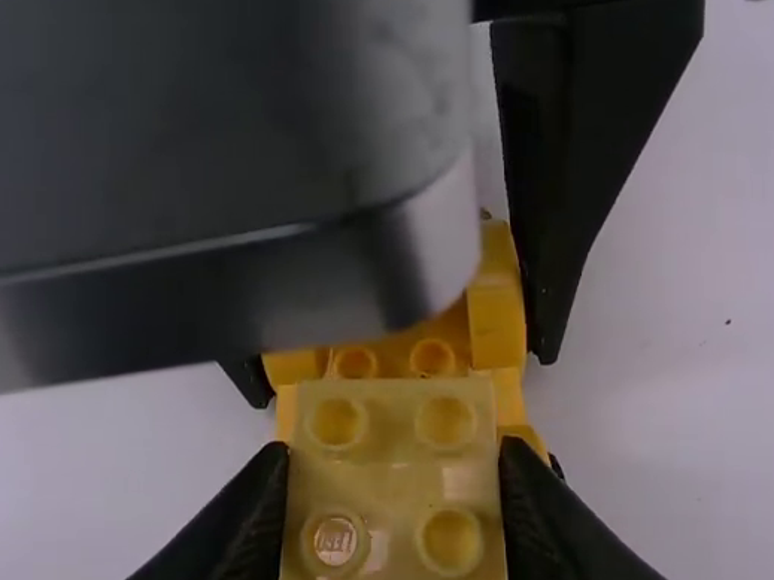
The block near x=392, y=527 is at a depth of 0.08 m.
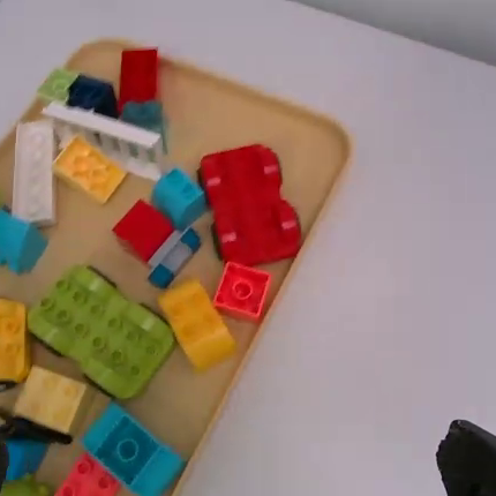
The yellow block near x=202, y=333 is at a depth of 0.30 m.
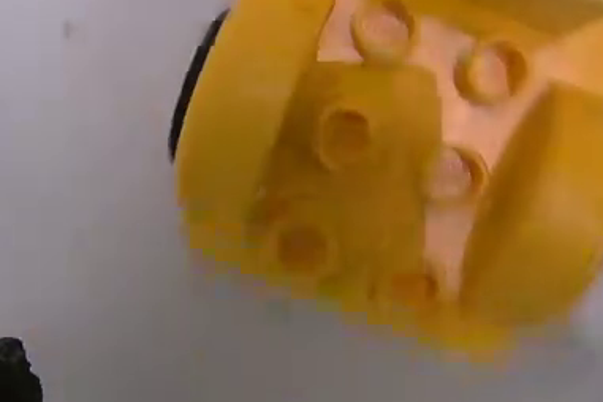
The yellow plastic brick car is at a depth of 0.08 m.
